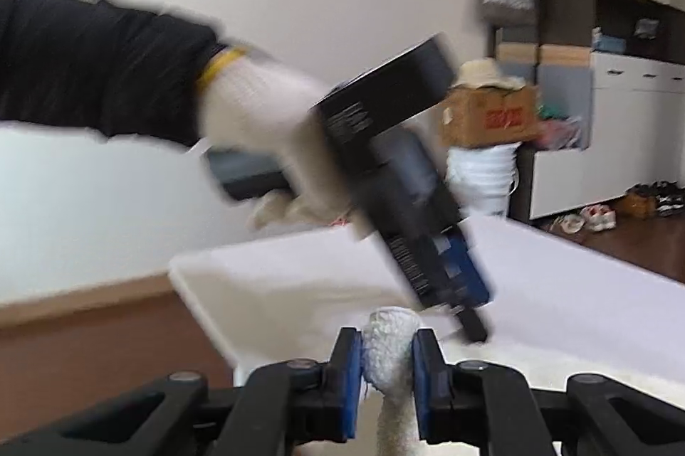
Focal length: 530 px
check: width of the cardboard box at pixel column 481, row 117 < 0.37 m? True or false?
True
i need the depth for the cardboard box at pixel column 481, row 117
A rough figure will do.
Roughly 2.1 m
